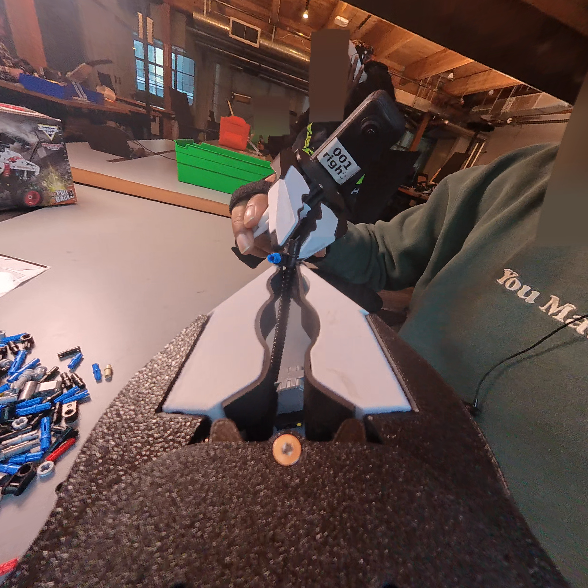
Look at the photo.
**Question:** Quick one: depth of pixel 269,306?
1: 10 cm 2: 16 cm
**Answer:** 1: 10 cm

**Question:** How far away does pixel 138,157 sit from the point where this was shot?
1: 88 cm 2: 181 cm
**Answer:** 1: 88 cm

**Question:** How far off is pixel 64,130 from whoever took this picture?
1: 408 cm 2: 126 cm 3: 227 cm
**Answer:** 3: 227 cm

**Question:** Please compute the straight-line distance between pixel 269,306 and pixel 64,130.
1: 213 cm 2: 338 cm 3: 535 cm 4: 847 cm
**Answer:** 2: 338 cm

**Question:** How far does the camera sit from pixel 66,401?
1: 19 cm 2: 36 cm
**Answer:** 1: 19 cm

